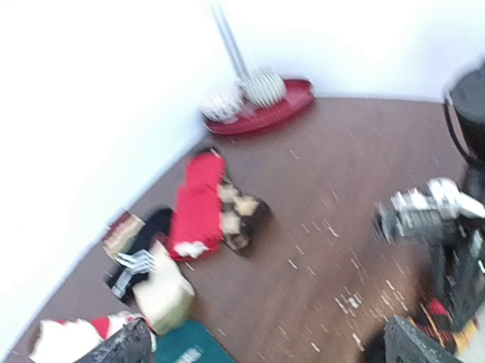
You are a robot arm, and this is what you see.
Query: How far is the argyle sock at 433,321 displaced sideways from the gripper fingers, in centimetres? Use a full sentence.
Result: To line the gripper up with the argyle sock at 433,321, it needs to move 14.4 cm right.
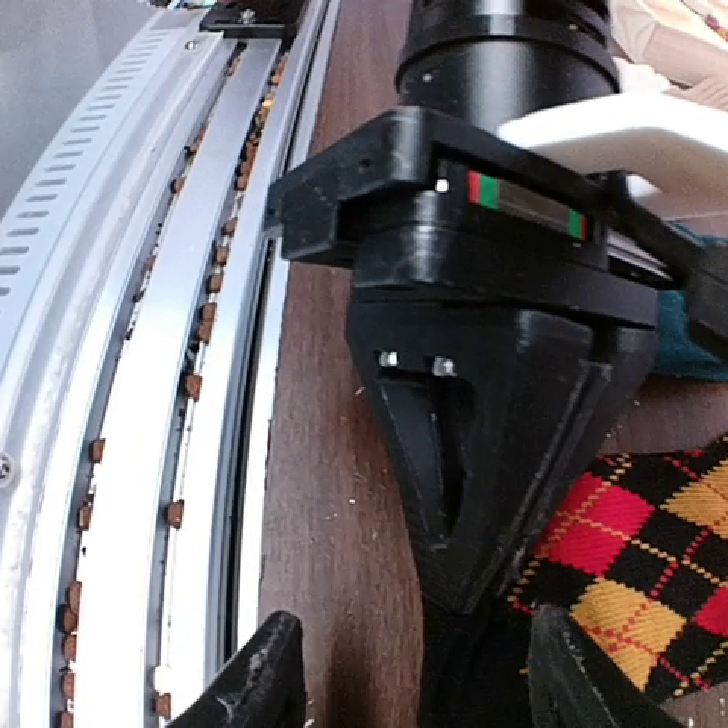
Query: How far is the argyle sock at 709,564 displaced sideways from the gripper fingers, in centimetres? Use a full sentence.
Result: To line the gripper up with the argyle sock at 709,564, it needs to move 9.2 cm right.
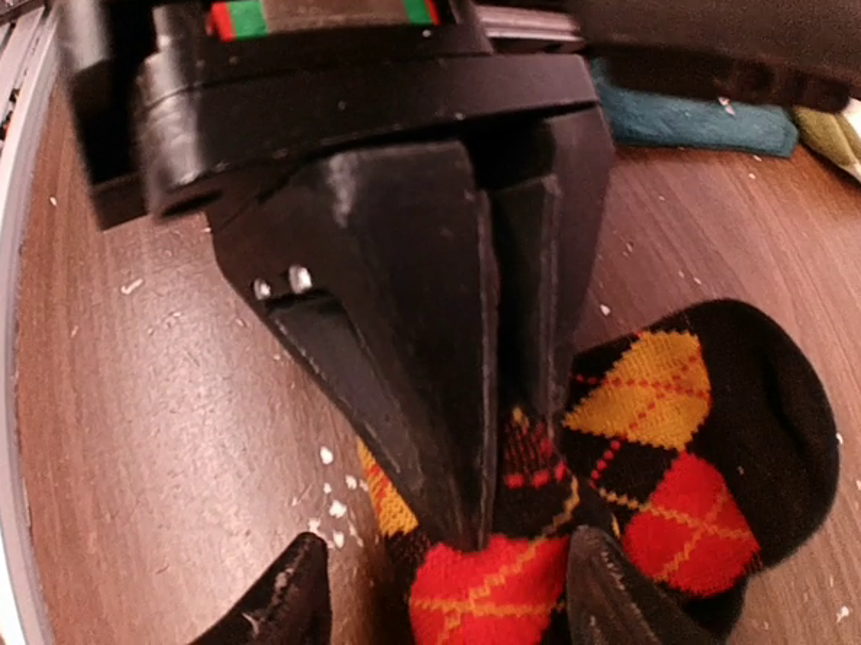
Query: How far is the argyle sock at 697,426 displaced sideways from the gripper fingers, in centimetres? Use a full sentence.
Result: To line the gripper up with the argyle sock at 697,426, it needs to move 6.9 cm right.
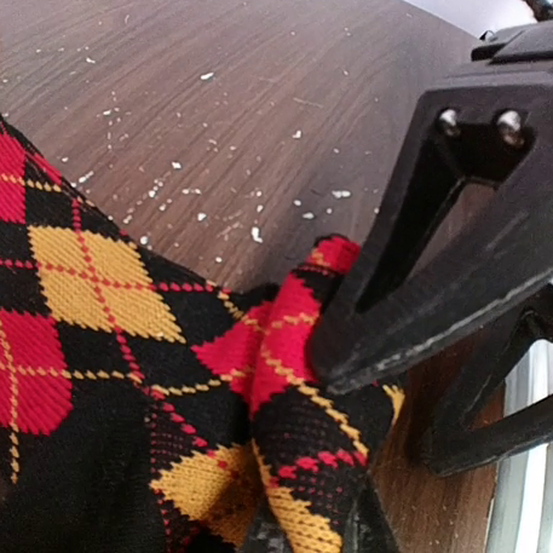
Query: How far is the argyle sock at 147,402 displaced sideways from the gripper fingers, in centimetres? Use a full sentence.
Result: To line the gripper up with the argyle sock at 147,402, it needs to move 4.4 cm left.
